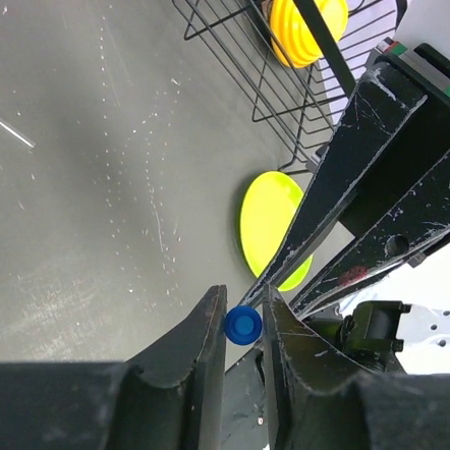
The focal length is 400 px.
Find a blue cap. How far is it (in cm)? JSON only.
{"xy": [243, 326], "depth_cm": 12.9}
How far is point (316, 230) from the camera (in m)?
0.163
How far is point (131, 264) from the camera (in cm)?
36.2
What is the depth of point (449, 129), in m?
0.131
